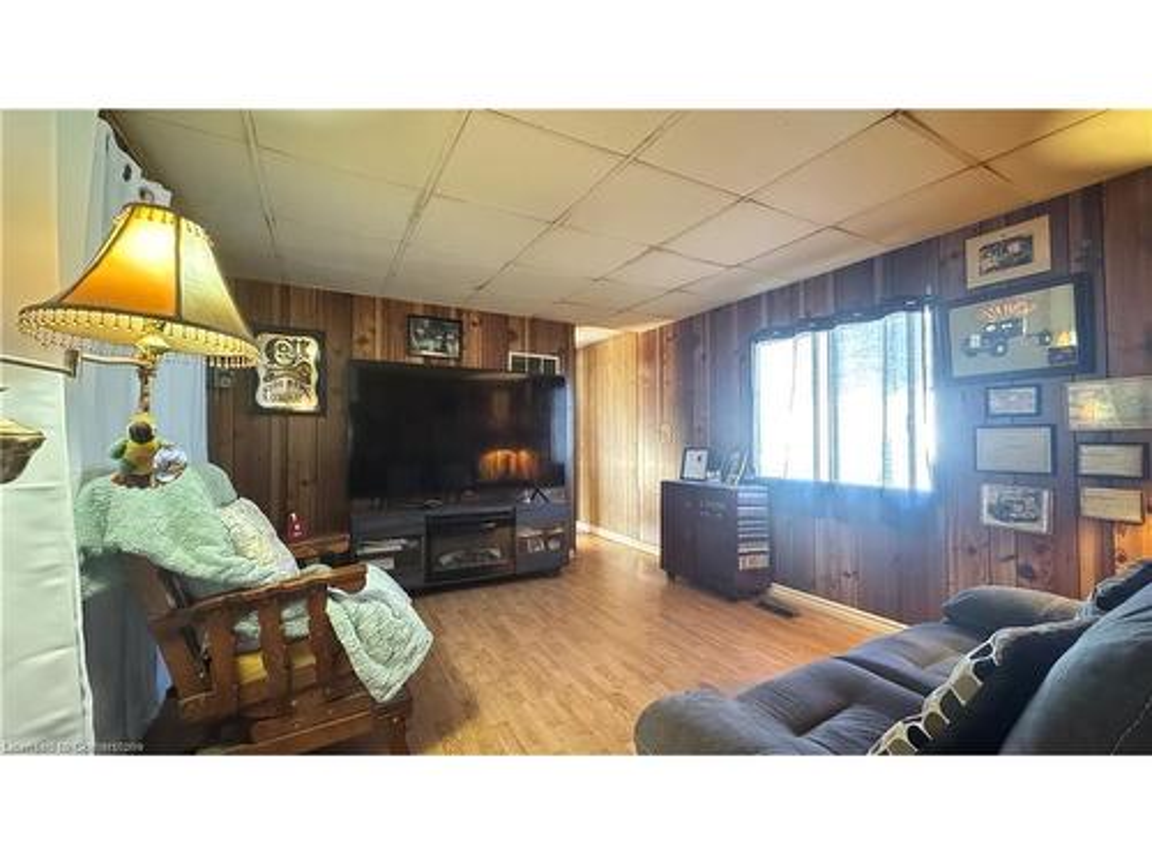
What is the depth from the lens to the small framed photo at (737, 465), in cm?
334.5
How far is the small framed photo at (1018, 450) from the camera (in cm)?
204.1
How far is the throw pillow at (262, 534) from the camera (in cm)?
153.4
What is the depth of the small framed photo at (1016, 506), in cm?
204.7
